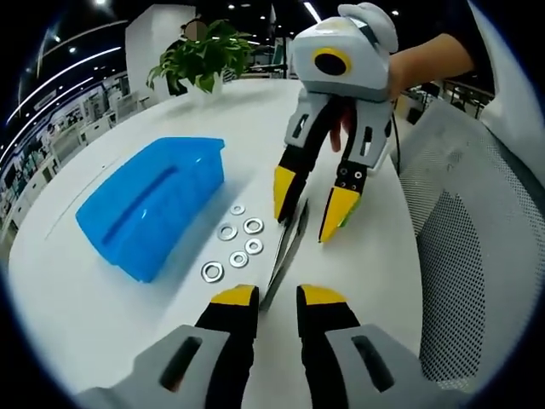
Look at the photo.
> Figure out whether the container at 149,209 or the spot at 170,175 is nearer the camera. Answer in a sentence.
Between the spot at 170,175 and the container at 149,209, the one that comes first in depth is the container at 149,209.
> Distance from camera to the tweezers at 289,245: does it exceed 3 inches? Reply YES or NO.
YES
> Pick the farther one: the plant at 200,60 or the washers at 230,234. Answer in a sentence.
Looking at the plant at 200,60 and the washers at 230,234, the one further back is the plant.
